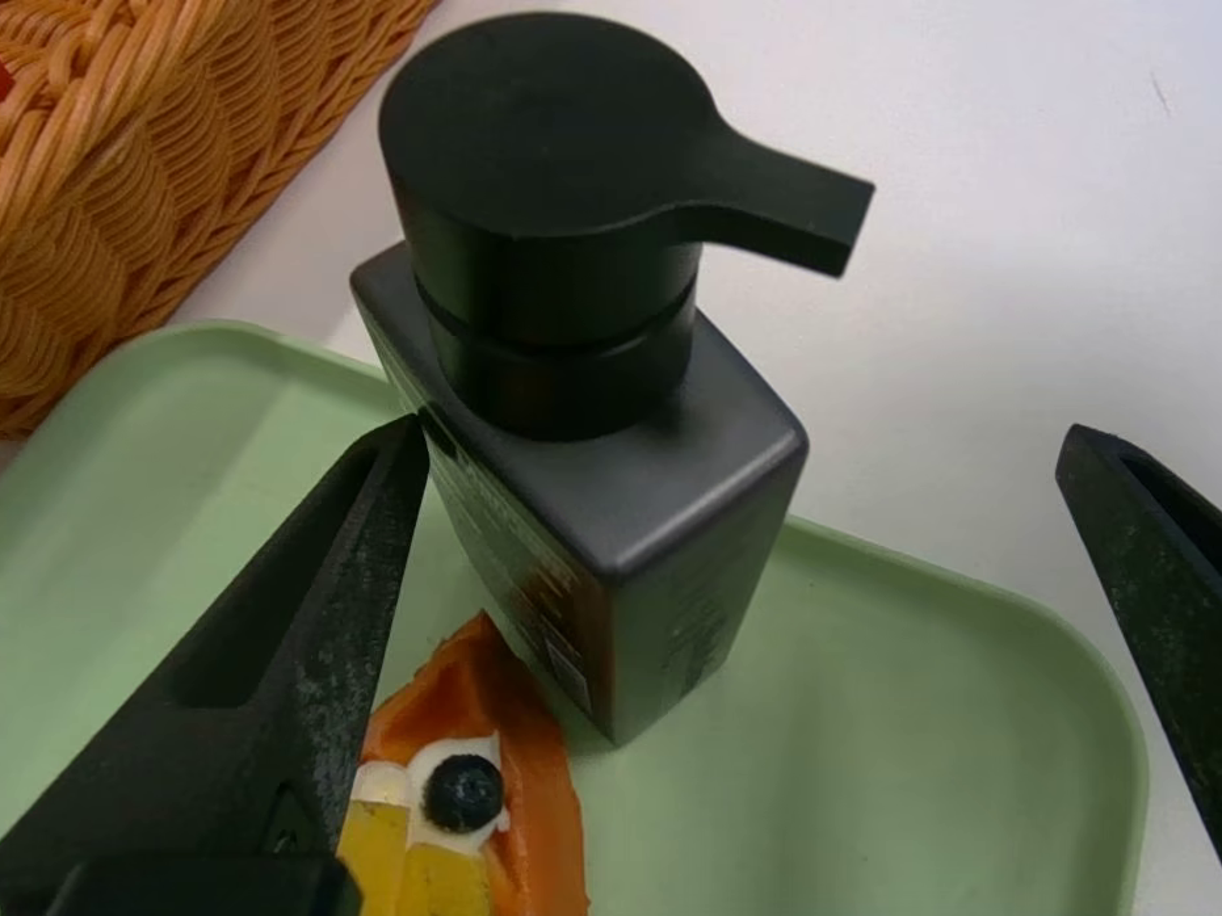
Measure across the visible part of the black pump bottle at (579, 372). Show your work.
True size ≈ 5.6 cm
Edge pixels: (363, 319), (801, 428)
Size in the image = sqrt((801 - 363)^2 + (428 - 319)^2) = 451 px
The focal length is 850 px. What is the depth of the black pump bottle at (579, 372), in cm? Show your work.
Distance from the camera = focal length * true size / size in the image = 850 * 5.6 / 451 = 10.6 cm
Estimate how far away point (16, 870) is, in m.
0.060
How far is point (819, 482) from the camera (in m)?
0.215
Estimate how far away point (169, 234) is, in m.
0.221
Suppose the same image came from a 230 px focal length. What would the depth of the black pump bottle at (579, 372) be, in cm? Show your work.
Distance from the camera = focal length * true size / size in the image = 230 * 5.6 / 451 = 2.9 cm
